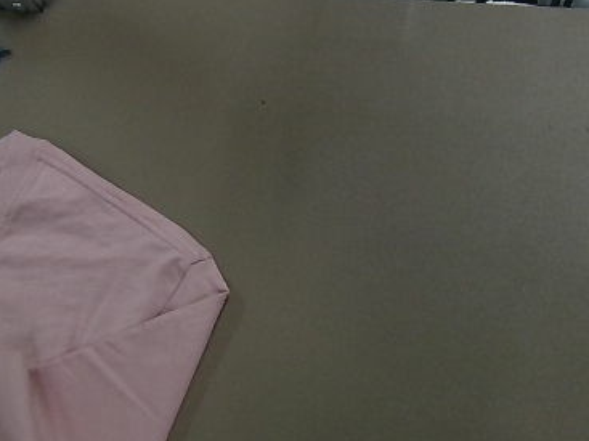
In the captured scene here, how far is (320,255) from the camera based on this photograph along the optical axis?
16.08 inches

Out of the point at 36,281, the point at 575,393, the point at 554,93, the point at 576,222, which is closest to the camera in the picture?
the point at 575,393

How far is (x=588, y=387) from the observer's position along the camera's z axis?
1.165 feet

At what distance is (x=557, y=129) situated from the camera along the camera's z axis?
40.2cm

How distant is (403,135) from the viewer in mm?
421

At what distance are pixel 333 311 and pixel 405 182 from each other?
83mm

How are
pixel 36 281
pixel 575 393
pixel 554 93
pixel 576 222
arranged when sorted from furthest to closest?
pixel 36 281, pixel 554 93, pixel 576 222, pixel 575 393

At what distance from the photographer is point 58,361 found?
0.420 m

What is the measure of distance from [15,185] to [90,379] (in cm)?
13.1

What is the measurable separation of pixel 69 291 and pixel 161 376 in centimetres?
7.7

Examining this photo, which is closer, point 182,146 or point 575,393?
point 575,393

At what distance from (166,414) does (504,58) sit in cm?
27.4

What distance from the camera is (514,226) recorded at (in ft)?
1.278

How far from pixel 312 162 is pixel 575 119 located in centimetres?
15.0

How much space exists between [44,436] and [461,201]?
0.846ft

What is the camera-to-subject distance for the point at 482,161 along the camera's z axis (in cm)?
40.5

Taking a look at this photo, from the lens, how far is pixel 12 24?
50.4cm

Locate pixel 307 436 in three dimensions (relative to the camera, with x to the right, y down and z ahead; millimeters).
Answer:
(7, 110, 378)

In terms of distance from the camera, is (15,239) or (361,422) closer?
(361,422)

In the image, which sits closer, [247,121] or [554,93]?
[554,93]

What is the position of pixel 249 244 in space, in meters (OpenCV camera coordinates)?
(-0.025, 0.014, 0.420)

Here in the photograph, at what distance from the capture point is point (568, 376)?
359mm

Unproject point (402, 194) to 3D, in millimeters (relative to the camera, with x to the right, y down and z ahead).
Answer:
(60, -14, 409)
